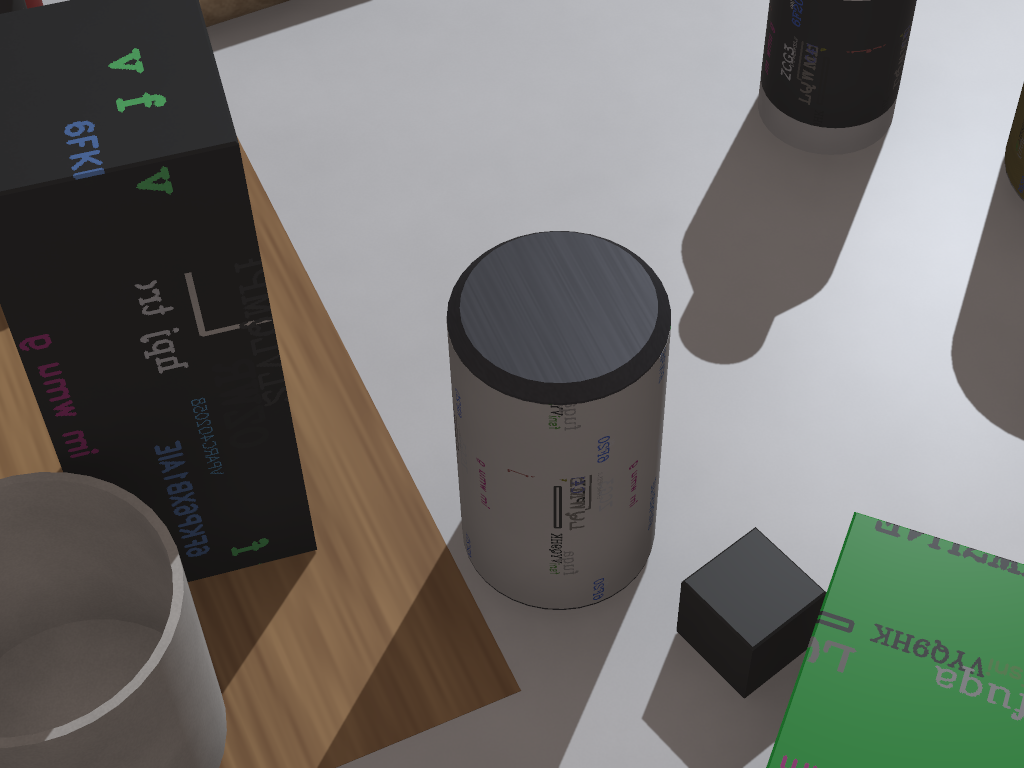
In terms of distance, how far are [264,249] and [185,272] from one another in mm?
211

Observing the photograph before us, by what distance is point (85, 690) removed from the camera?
58.8cm

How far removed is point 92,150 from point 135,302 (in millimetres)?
52

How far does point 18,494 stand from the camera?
0.544m

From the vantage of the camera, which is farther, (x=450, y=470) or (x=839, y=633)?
(x=450, y=470)

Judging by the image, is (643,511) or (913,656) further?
(643,511)

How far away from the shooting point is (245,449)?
1.866ft

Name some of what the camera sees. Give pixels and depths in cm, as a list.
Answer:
- can (558, 415): 51.8 cm

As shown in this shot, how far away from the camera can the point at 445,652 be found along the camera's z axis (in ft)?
1.963

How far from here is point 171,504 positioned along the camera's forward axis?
580mm

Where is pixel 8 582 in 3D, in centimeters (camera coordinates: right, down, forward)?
(-15.9, 6.3, 57.4)

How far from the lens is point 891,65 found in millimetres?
707

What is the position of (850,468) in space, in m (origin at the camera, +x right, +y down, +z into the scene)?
(0.120, 0.030, 0.641)

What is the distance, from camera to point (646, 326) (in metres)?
0.524

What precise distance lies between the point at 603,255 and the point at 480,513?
9.5 cm

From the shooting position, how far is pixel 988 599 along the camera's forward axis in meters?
0.506

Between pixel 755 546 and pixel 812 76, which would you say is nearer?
pixel 755 546

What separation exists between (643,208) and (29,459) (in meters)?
0.255
